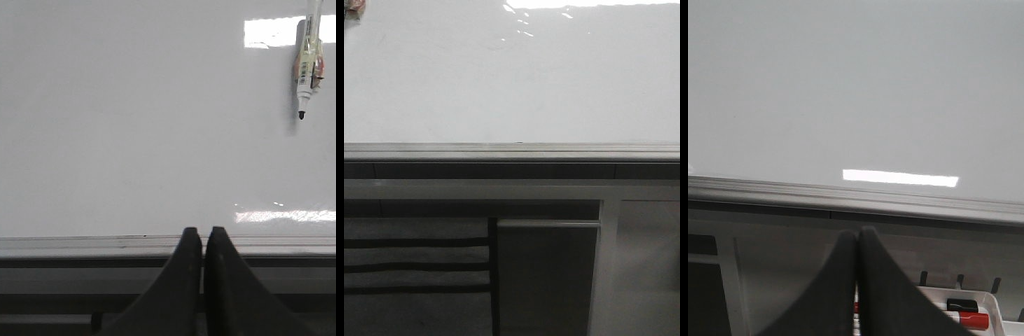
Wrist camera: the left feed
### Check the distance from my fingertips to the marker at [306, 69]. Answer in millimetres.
about 271 mm

